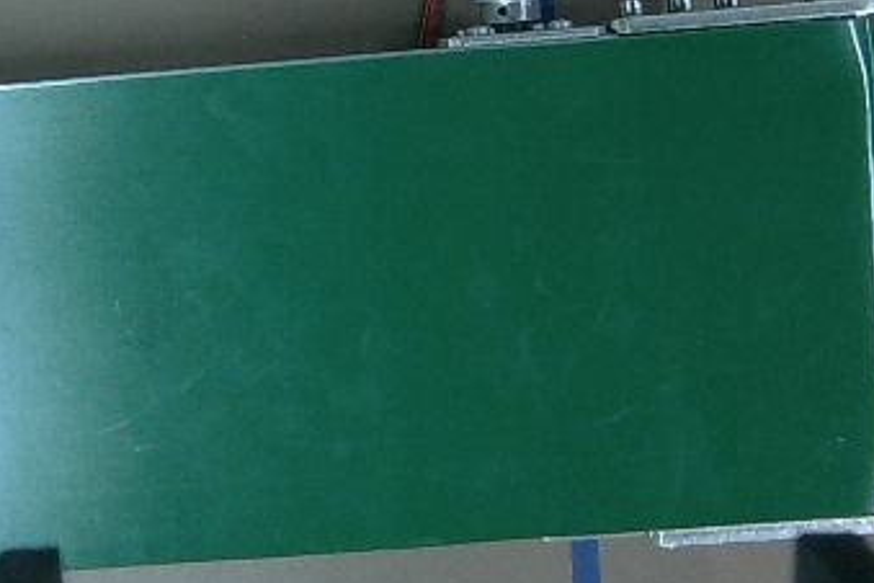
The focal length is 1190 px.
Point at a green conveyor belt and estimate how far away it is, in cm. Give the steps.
Location: (194, 326)
Opposite edges: (176, 76), (206, 560)
Span in pixels = sqrt((206 - 176)^2 + (560 - 76)^2) = 485 px
True span: about 15.1 cm
Depth = focal length * true span / span in pixels = 1190 * 15.1 / 485 = 37.0 cm
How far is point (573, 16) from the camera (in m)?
0.400
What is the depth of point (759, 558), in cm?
43.2
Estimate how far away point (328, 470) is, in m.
0.369
